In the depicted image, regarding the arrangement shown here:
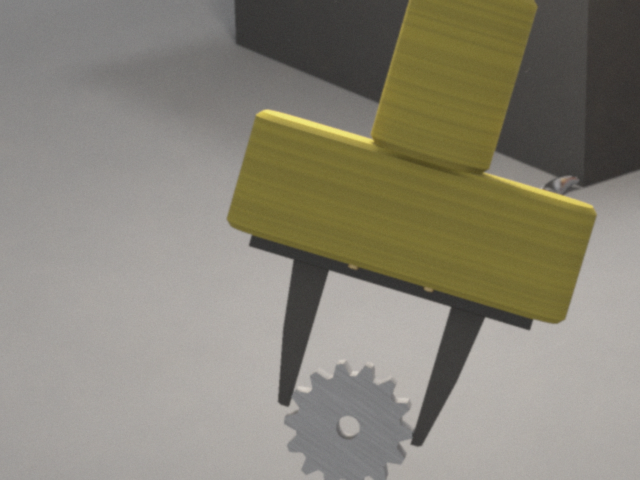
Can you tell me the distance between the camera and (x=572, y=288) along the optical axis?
955 millimetres

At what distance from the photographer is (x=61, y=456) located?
112.9 cm

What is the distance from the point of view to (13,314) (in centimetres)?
129.0

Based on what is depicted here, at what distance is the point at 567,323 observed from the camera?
126.2 cm

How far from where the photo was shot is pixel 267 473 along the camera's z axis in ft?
3.634

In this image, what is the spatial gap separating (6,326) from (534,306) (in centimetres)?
42.5

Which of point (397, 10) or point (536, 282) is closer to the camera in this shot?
point (536, 282)

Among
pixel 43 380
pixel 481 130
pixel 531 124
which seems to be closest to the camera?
pixel 481 130

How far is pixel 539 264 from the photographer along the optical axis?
3.107 feet

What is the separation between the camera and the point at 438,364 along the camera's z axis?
0.971 meters

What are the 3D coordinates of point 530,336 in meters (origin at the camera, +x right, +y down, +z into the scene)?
(0.119, 0.054, 1.247)

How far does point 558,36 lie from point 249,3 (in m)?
0.357

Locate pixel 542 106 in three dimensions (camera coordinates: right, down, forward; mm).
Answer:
(147, -88, 1464)

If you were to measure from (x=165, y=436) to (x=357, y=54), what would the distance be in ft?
1.769

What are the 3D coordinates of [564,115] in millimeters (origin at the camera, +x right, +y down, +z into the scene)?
(160, -81, 1448)

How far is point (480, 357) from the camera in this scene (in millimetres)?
1224

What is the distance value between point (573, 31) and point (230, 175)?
0.250 metres

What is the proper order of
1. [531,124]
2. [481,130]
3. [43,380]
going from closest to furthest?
[481,130] → [43,380] → [531,124]

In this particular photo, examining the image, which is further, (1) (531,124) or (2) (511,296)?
(1) (531,124)

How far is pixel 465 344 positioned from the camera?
0.969 meters

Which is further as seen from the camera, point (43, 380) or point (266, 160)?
point (43, 380)

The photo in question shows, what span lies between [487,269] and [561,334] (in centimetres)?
30.8

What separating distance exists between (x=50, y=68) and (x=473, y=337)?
806 mm
